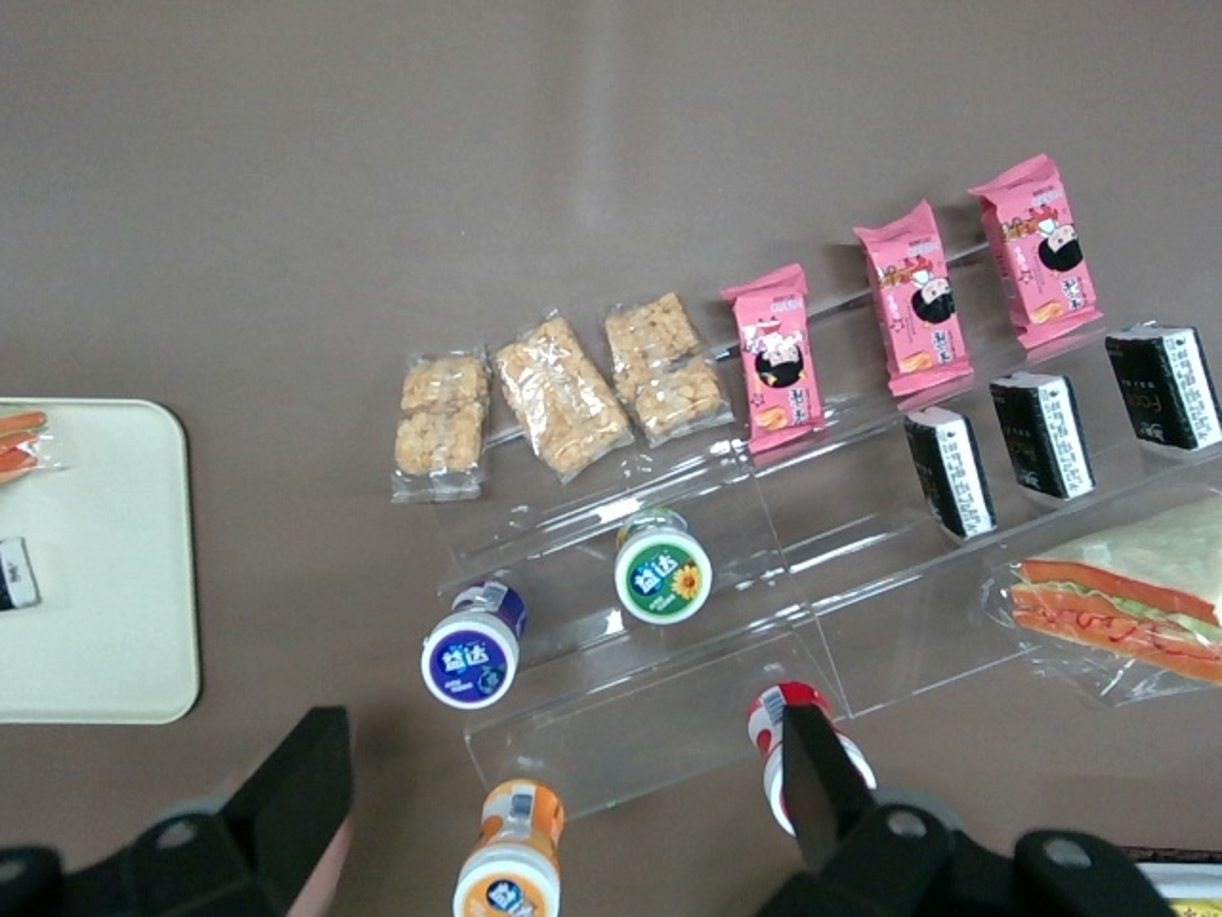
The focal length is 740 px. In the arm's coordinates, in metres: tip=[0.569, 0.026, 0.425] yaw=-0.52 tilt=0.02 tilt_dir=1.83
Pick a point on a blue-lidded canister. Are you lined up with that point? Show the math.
Blue-lidded canister: pixel (470, 656)
Spot straight below the gripper: (617, 465)
Gap right in the picture ≈ -0.083 m
Gap up in the picture ≈ -0.090 m
Picture right, in the arm's axes = (cos(yaw), sin(yaw)) = (cos(-0.52), sin(-0.52)) = (0.868, -0.497)
Picture up, in the arm's axes = (-sin(yaw), cos(yaw)) = (0.497, 0.868)
Move = gap right × picture right + gap up × picture up = -0.083 × (0.868, -0.497) + (-0.090) × (0.497, 0.868) = (-0.117, -0.037) m
New position = tip + move = (0.569, 0.026) + (-0.117, -0.037) = (0.452, -0.011) m
Distance to move = √((-0.117)² + (-0.037)²) = 0.123 m
Lined up (within 0.02 m)? 0.123 ≥ 0.02, so no
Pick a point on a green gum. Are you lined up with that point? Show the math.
Green gum: pixel (665, 574)
Spot straight below the gripper: (617, 465)
Gap right in the picture ≈ 0.031 m
Gap up in the picture ≈ -0.044 m
Picture right, in the arm's axes = (cos(yaw), sin(yaw)) = (cos(-0.52), sin(-0.52)) = (0.868, -0.497)
Picture up, in the arm's axes = (-sin(yaw), cos(yaw)) = (0.497, 0.868)
Move = gap right × picture right + gap up × picture up = 0.031 × (0.868, -0.497) + (-0.044) × (0.497, 0.868) = (0.005, -0.054) m
New position = tip + move = (0.569, 0.026) + (0.005, -0.054) = (0.574, -0.028) m
Distance to move = √(0.005² + (-0.054)²) = 0.054 m
Lined up (within 0.02 m)? 0.054 ≥ 0.02, so no
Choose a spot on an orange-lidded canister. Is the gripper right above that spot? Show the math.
Orange-lidded canister: pixel (510, 872)
Spot straight below the gripper: (617, 465)
Gap right in the picture ≈ -0.054 m
Gap up in the picture ≈ -0.183 m
Picture right, in the arm's axes = (cos(yaw), sin(yaw)) = (cos(-0.52), sin(-0.52)) = (0.868, -0.497)
Picture up, in the arm's axes = (-sin(yaw), cos(yaw)) = (0.497, 0.868)
Move = gap right × picture right + gap up × picture up = -0.054 × (0.868, -0.497) + (-0.183) × (0.497, 0.868) = (-0.138, -0.132) m
New position = tip + move = (0.569, 0.026) + (-0.138, -0.132) = (0.431, -0.106) m
Distance to move = √((-0.138)² + (-0.132)²) = 0.191 m
Lined up (within 0.02 m)? 0.191 ≥ 0.02, so no
